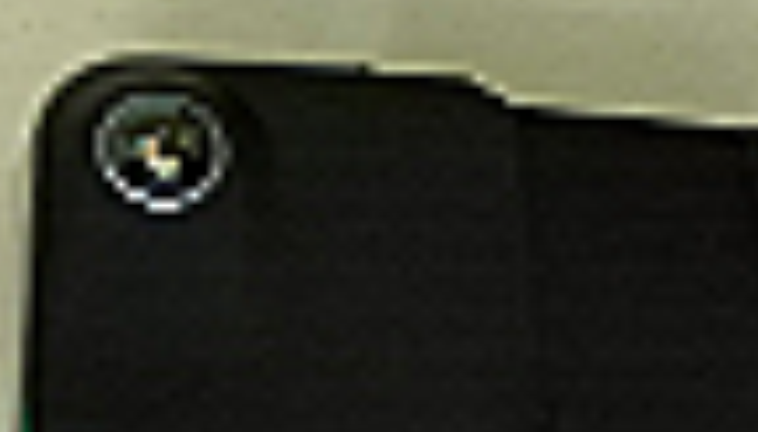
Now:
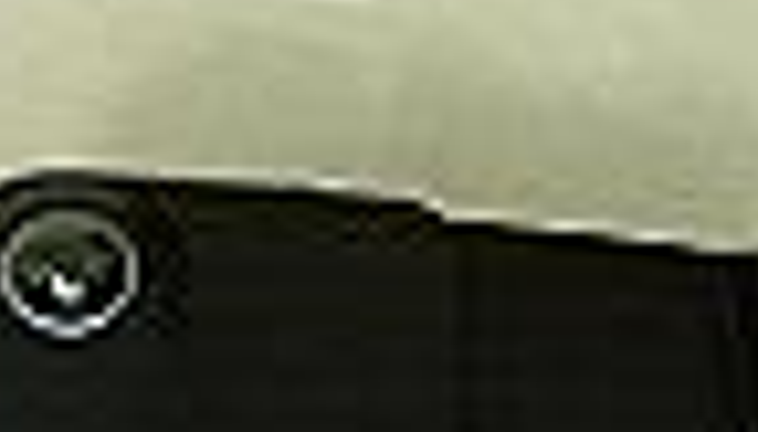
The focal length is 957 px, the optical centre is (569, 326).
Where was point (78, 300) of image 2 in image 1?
[173, 174]
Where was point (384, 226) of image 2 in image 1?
[449, 110]
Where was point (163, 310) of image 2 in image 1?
[251, 186]
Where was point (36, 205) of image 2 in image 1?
[120, 89]
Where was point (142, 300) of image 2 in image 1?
[232, 174]
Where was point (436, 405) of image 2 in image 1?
[513, 268]
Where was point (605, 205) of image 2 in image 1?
[620, 106]
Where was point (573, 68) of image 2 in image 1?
out of view
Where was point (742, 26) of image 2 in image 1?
out of view
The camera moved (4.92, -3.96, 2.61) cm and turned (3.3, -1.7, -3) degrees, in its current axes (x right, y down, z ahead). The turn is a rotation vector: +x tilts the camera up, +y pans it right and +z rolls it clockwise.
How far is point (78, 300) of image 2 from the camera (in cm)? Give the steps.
Same point in image 1: (173, 174)
Lens distortion: small
Without the rotation = (173, 174) rotated by (-3.3, 1.7, 3) degrees = (216, 212)
Disparity in x = 216 - 78 = 138 px
Pixels from centre = 216 - 569 = -353 px
Depth = (focal length * move right - pixels from centre * move ahead) / disparity = (957 * 4.92 - (-353) * 2.61) / 138 = (4708.44 - (-921.33)) / 138 = 5629.77 / 138 = 40.8 cm
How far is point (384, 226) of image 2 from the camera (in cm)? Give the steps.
Same point in image 1: (449, 110)
Lens distortion: small
Without the rotation = (449, 110) rotated by (-3.3, 1.7, 3) degrees = (489, 163)
Disparity in x = 489 - 384 = 105 px
Pixels from centre = 489 - 569 = -80 px
Depth = (focal length * move right - pixels from centre * move ahead) / disparity = (957 * 4.92 - (-80) * 2.61) / 105 = (4708.44 - (-208.8)) / 105 = 4917.24 / 105 = 46.8 cm
